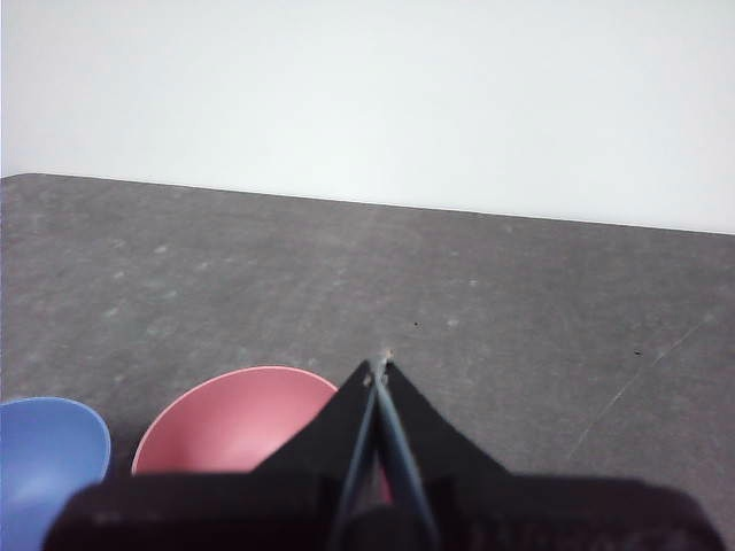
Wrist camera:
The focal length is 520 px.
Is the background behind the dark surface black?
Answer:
No, the background is white.
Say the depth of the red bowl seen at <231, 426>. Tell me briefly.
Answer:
Maybe 412 millimetres.
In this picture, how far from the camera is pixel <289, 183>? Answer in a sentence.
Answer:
The camera is 849 millimetres from pixel <289, 183>.
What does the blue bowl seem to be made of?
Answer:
Plastic, it seems
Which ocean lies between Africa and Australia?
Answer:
The Indian Ocean lies between Africa and Australia.
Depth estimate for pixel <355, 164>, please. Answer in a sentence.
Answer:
Its depth is about 808 millimetres.
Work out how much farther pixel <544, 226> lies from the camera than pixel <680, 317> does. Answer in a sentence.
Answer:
Depth difference is 185 millimetres.
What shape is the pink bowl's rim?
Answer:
Round
